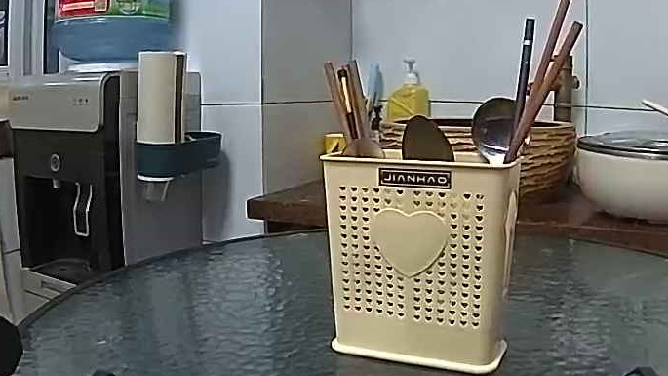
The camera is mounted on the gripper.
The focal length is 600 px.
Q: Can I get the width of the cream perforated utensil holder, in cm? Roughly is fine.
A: 13
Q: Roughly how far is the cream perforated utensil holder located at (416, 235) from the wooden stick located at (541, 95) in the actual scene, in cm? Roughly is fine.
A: 14
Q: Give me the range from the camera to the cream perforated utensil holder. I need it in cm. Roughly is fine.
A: 43
